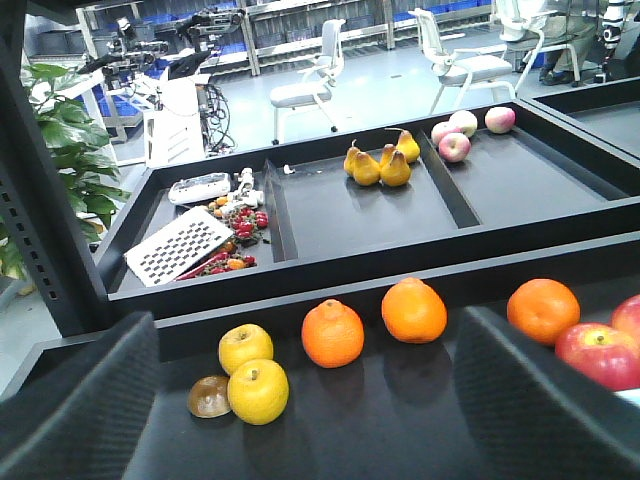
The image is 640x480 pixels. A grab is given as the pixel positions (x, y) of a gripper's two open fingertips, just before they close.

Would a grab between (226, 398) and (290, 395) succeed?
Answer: Yes

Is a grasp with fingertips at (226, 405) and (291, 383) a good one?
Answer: Yes

